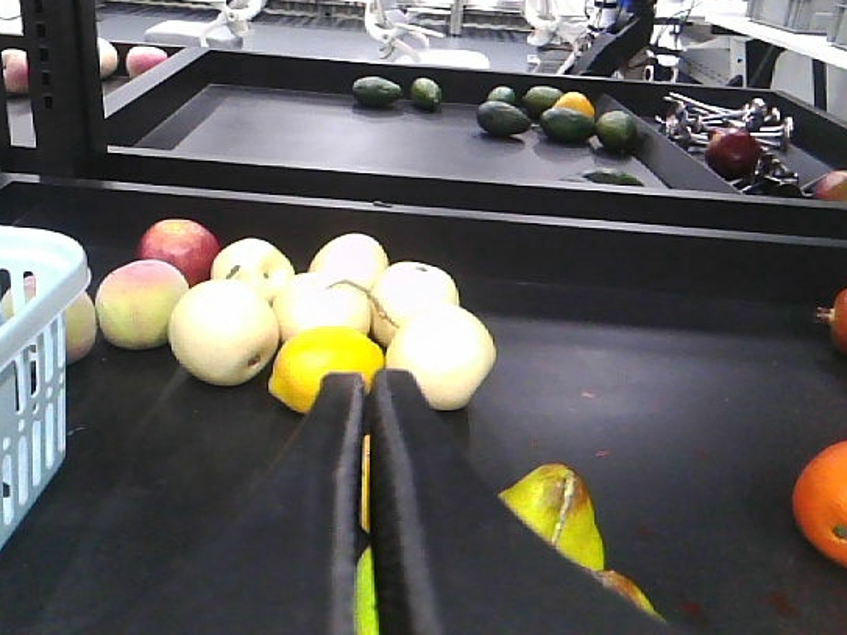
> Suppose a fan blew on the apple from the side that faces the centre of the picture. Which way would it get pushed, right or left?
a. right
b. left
b
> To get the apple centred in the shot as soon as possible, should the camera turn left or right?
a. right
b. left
b
